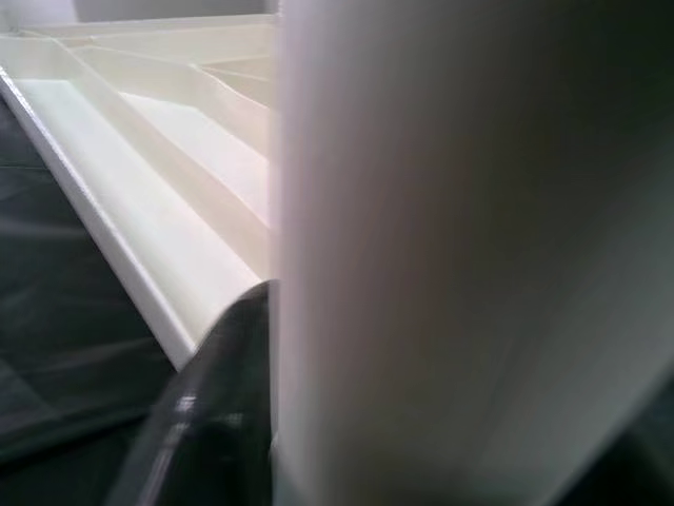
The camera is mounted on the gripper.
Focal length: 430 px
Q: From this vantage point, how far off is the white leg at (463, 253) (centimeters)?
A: That's 5.8 centimeters.
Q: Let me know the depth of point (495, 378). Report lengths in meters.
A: It's 0.068 meters away.
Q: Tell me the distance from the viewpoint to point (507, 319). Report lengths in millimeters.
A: That's 64 millimeters.
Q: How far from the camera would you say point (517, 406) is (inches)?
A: I'd say 2.8 inches.
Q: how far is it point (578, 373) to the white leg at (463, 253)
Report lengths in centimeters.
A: Around 3.4 centimeters, point to point.
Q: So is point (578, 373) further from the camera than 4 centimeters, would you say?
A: Yes.
